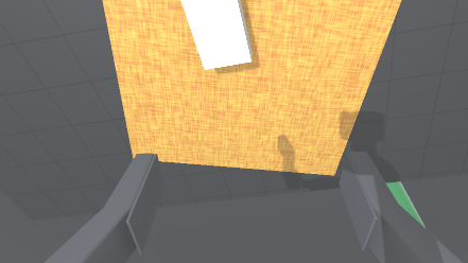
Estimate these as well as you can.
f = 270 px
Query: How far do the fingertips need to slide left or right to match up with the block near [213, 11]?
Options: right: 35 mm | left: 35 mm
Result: left: 35 mm
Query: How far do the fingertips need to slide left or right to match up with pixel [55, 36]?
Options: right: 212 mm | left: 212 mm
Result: left: 212 mm
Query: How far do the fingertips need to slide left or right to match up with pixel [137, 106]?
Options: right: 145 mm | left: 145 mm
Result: left: 145 mm
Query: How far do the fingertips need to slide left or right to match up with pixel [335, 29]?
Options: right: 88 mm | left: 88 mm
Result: right: 88 mm
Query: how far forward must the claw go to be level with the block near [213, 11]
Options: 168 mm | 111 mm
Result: 168 mm
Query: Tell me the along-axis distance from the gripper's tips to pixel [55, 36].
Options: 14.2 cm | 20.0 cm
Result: 20.0 cm
